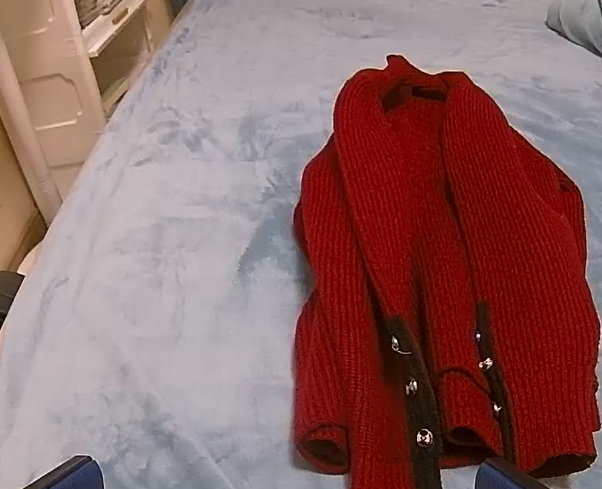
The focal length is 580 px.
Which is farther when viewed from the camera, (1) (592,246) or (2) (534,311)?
(1) (592,246)

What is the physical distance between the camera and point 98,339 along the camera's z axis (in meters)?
0.500

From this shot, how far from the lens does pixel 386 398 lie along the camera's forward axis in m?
0.379

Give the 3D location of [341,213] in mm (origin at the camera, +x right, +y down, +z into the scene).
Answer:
(36, -28, 508)

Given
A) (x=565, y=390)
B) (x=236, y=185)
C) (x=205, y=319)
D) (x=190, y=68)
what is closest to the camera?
(x=565, y=390)

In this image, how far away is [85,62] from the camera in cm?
111.9

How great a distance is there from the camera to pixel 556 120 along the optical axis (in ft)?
2.563

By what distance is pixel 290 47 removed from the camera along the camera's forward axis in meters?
1.036

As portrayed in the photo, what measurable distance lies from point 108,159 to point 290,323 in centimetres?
40.8

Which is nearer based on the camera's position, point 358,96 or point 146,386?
point 146,386

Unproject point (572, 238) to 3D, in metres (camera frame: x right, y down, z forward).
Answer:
(0.263, -0.013, 0.517)

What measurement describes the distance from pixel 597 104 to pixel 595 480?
675 mm

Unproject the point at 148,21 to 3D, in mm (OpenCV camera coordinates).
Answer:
(-423, -639, 1501)

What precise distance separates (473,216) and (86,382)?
0.400 meters

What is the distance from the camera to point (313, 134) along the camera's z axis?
76.2 cm

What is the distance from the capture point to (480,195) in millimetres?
575

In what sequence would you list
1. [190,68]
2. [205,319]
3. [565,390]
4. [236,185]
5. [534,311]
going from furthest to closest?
1. [190,68]
2. [236,185]
3. [205,319]
4. [534,311]
5. [565,390]

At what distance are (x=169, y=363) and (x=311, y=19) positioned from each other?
0.911 meters

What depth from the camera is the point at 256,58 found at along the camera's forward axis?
39.27 inches

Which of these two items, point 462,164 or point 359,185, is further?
point 462,164

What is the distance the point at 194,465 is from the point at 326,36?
90.0 centimetres

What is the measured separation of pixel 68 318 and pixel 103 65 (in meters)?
0.908

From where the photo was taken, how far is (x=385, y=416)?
0.372 meters
